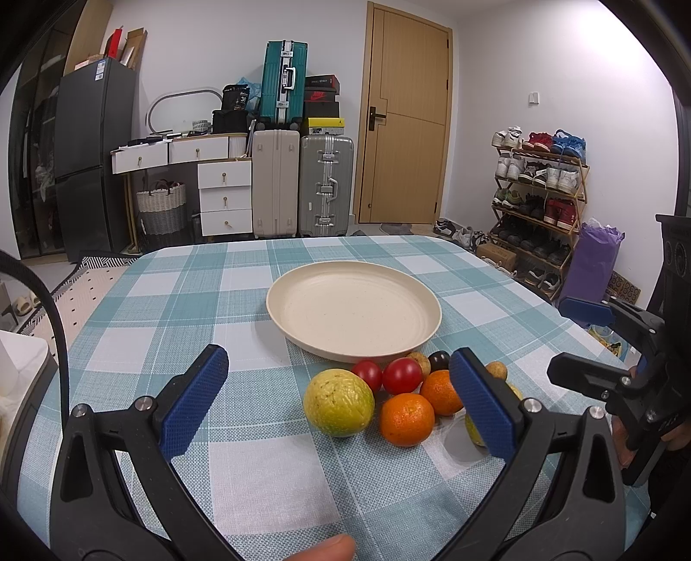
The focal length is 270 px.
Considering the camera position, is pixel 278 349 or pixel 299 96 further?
pixel 299 96

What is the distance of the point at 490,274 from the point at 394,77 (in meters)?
2.402

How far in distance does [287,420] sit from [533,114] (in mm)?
2508

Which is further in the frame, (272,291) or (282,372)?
(272,291)

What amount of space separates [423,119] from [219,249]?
252.7cm

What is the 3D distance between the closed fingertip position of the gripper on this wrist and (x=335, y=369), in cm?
8.1

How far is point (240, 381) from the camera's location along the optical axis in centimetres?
23.4

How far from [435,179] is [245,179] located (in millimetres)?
1927

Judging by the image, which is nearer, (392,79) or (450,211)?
(392,79)

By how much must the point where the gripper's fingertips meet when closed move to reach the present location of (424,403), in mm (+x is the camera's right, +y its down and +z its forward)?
(68, 70, 52)

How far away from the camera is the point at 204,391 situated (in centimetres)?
7.7

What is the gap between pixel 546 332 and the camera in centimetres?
32.3

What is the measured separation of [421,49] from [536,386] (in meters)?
3.002

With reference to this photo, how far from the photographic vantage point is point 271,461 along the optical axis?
161 millimetres

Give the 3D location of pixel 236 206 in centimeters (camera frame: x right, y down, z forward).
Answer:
(-73.5, -46.1, 177.5)

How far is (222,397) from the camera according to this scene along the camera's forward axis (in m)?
0.211

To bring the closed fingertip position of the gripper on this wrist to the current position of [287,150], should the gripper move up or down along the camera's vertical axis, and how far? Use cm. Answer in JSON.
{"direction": "up", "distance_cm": 85.1}

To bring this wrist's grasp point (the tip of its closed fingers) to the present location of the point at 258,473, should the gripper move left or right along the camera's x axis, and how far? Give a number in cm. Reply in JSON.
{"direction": "left", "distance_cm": 6.0}

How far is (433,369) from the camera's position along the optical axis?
9.61 inches

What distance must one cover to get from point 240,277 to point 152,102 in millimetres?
2232

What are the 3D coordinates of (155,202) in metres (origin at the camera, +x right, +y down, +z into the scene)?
(-1.308, -0.486, 1.526)

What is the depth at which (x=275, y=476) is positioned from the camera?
149 mm

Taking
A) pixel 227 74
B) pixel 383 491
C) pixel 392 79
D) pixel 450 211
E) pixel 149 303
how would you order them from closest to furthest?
pixel 383 491 < pixel 149 303 < pixel 227 74 < pixel 392 79 < pixel 450 211

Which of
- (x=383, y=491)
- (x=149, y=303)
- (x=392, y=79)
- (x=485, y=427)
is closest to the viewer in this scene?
(x=485, y=427)

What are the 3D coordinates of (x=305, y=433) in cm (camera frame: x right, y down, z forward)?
(-2.8, 13.6, 19.0)

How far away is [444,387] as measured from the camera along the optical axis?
19.7cm

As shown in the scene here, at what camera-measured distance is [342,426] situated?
166 millimetres
